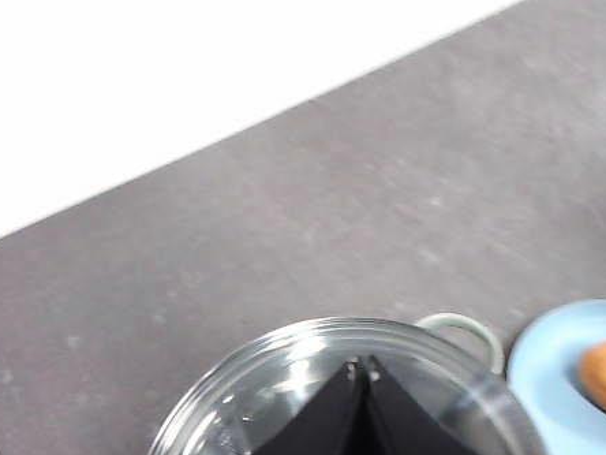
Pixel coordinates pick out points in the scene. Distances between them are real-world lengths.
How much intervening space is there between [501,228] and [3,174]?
55.3 cm

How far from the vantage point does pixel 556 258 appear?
62.7 cm

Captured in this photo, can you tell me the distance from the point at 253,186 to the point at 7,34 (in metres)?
0.292

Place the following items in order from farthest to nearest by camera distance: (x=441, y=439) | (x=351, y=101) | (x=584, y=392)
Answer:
(x=351, y=101) > (x=584, y=392) > (x=441, y=439)

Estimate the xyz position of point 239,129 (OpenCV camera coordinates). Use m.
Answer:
(-0.086, -0.135, 0.868)

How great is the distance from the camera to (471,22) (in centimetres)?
101.0

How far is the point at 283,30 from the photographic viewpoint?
822mm

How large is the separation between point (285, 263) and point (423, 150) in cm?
24.4

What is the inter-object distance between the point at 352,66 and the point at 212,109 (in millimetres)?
231

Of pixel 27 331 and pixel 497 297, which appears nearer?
pixel 497 297

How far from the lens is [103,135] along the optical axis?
0.762 meters

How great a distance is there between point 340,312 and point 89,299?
0.265 meters

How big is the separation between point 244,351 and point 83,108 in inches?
16.76

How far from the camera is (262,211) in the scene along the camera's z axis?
73.4cm

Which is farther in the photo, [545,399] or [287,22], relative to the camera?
[287,22]

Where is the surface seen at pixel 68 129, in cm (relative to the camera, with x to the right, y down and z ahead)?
(-26.2, -11.0, 73.6)

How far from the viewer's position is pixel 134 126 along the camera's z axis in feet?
2.552

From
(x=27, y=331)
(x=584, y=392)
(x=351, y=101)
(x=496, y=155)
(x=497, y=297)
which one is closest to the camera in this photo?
(x=584, y=392)

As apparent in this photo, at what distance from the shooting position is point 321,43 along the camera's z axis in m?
0.868

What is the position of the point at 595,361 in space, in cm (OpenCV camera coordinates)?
(24.1, 11.0, 48.9)

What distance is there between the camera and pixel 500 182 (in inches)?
28.41

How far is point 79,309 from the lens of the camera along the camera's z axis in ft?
2.177

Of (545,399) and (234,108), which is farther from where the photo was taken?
(234,108)
